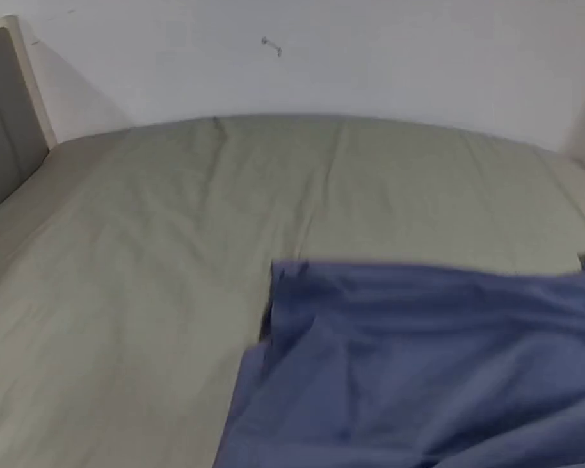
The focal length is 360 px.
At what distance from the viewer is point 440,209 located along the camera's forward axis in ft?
1.682

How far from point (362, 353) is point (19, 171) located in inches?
31.40

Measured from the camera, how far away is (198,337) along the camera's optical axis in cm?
30.8

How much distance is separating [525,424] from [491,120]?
2.745 feet

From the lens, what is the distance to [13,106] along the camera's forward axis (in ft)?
2.109

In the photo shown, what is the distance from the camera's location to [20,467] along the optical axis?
188 millimetres

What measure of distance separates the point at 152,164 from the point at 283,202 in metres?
0.284

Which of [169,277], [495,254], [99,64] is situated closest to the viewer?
[169,277]

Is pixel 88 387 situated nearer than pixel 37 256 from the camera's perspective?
Yes

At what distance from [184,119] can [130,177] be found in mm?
315

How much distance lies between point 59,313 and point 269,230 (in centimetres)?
26.2

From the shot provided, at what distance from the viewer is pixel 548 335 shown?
30.0cm

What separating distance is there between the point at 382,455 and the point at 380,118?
30.98 inches

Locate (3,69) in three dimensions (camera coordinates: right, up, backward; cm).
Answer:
(-60.0, 42.5, -60.5)

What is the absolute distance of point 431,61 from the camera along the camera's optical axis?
2.584 ft

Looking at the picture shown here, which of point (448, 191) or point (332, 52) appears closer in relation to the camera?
point (448, 191)

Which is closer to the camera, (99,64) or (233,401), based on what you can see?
(233,401)

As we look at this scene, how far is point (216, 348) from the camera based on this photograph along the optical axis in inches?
11.76

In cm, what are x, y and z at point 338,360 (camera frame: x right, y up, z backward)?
(3.8, -9.6, -27.2)

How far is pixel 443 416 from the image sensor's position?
234 millimetres

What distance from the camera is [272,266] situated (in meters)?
0.385

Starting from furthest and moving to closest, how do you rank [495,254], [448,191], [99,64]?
[99,64] → [448,191] → [495,254]

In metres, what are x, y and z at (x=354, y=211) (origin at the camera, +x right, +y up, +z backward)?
(0.083, 0.032, -0.490)
